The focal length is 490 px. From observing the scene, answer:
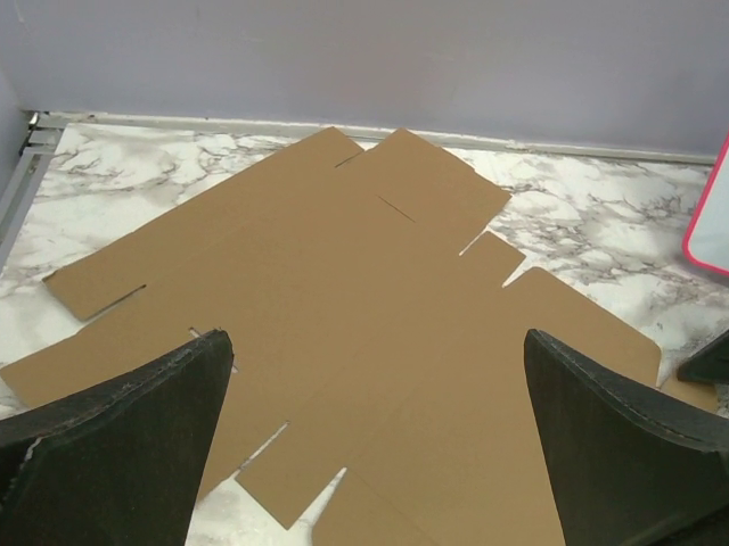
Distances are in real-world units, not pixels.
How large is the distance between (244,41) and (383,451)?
467 millimetres

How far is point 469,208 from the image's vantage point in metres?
0.589

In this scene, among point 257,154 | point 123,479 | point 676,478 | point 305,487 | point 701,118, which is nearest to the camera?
point 676,478

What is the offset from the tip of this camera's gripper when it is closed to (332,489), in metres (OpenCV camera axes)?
(-0.028, 0.143, 0.223)

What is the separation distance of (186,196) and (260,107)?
170mm

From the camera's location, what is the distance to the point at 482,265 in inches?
21.05

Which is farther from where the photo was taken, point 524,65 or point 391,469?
point 524,65

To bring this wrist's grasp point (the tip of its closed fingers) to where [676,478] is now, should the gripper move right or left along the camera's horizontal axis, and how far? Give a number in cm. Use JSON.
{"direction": "right", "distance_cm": 4.0}

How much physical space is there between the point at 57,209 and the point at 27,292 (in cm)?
10.1

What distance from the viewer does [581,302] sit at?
0.520m

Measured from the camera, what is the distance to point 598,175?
672mm

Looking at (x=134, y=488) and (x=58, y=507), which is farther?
(x=134, y=488)

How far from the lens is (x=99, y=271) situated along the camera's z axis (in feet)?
1.535

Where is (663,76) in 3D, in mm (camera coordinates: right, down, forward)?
(409, -269, 644)

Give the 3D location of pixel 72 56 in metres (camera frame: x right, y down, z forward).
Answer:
(-0.323, -0.240, 0.569)

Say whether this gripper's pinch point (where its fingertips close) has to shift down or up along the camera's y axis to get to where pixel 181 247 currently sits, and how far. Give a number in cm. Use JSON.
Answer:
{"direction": "up", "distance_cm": 4.5}

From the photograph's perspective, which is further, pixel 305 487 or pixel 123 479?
pixel 305 487

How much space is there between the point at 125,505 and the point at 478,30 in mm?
615

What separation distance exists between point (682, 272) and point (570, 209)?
154 mm

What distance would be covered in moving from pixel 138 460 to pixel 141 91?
60.9cm

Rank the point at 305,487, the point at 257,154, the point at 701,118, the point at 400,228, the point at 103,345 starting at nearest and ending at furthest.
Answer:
the point at 305,487 → the point at 103,345 → the point at 400,228 → the point at 257,154 → the point at 701,118

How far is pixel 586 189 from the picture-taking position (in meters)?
0.647

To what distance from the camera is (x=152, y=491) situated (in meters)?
0.104

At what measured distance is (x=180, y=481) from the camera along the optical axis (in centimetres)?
11.6

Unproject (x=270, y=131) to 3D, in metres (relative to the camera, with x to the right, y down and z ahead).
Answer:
(-0.117, -0.178, 0.630)

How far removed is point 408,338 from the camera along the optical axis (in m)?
0.464

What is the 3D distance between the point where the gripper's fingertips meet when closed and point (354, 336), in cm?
31.2
